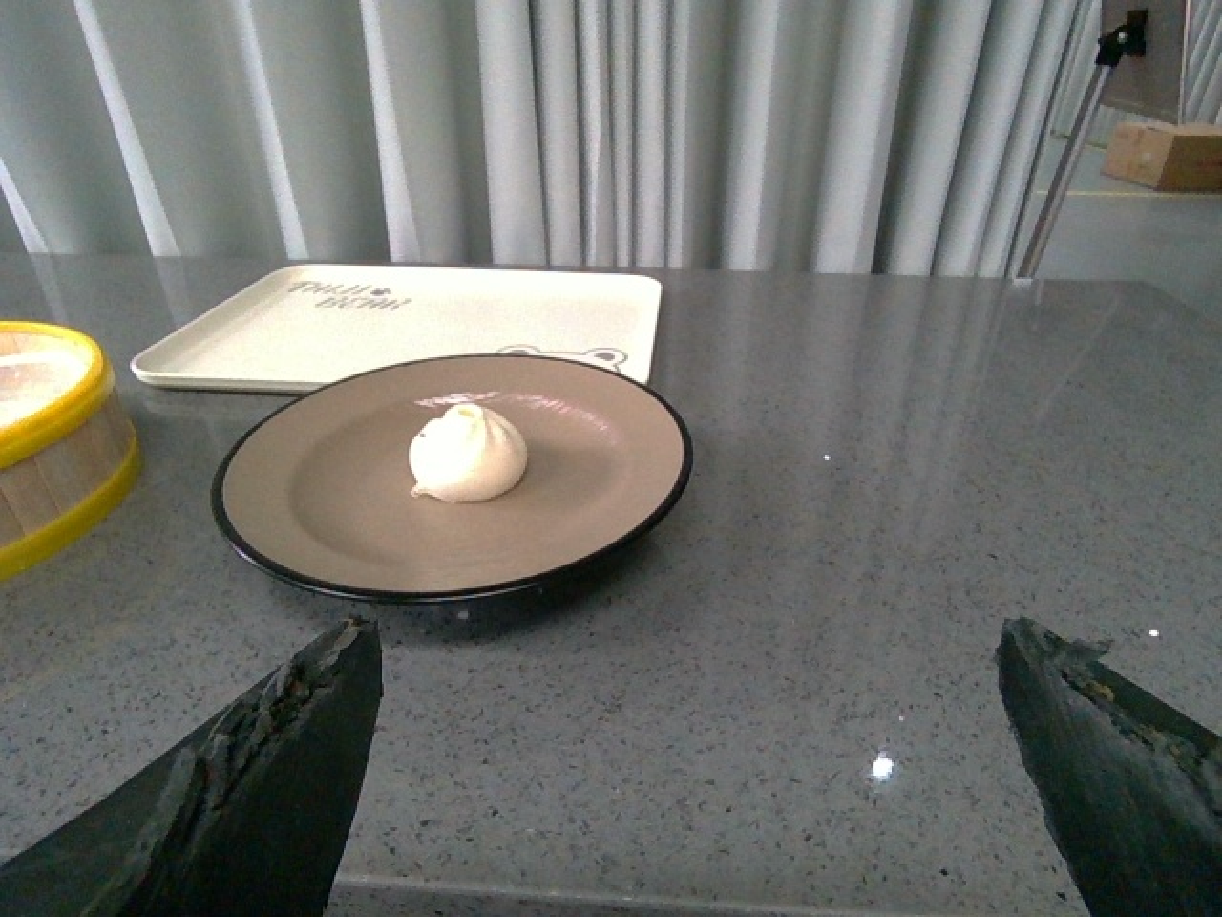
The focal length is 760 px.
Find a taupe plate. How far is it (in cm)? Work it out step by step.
Position in the image: (312, 501)
Edges: (212, 502), (690, 456)
Span in the image = √((690 - 212)² + (502 - 456)²) = 480 px
True span ≈ 21.5 cm
Depth = focal length · true span / span in the image = 760 · 21.5 / 480 = 34.0 cm
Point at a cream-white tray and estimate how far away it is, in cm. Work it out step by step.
Position in the image: (308, 325)
Edges: (173, 333), (656, 317)
Span in the image = √((656 - 173)² + (333 - 317)²) = 483 px
True span ≈ 39.0 cm
Depth = focal length · true span / span in the image = 760 · 39.0 / 483 = 61.4 cm
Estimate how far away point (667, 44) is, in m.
0.690
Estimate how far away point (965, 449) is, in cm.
46.8
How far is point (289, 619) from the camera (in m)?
0.337
